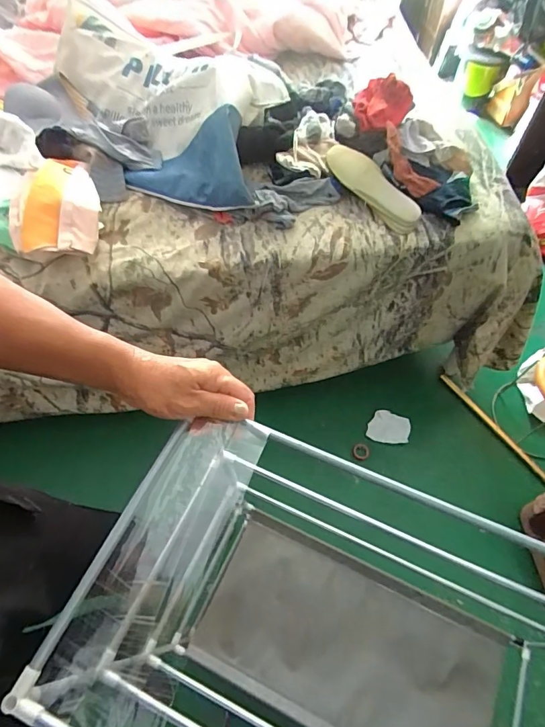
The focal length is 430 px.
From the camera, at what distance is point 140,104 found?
40.30 inches

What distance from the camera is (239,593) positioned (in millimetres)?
823

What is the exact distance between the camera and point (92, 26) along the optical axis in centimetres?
102.8

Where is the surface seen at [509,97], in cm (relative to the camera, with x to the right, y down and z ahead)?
(125.9, -141.3, 229.0)

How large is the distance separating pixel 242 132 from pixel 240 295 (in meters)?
0.377

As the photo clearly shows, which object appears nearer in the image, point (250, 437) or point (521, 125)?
point (250, 437)

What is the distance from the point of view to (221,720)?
3.328ft

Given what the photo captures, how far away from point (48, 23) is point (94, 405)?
40.45 inches

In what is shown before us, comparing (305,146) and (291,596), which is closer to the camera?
(291,596)

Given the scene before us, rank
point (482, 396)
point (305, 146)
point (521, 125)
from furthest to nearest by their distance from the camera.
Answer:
point (521, 125) > point (482, 396) > point (305, 146)

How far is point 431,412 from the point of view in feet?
4.826

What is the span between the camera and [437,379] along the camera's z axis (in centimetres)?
151.7

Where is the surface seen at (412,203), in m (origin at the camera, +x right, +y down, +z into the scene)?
(0.299, -0.341, 0.920)

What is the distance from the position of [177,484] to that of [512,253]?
3.126 feet

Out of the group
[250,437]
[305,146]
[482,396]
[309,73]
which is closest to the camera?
[250,437]

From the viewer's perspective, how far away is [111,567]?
0.364 metres

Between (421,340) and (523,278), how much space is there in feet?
1.001

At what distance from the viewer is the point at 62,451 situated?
50.94 inches

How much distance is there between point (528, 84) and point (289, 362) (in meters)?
2.031

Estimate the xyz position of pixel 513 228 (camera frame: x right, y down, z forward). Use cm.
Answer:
(54.1, -30.1, 96.4)

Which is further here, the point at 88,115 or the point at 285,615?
the point at 88,115

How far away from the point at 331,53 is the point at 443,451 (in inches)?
50.05

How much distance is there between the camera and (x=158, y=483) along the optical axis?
0.400m
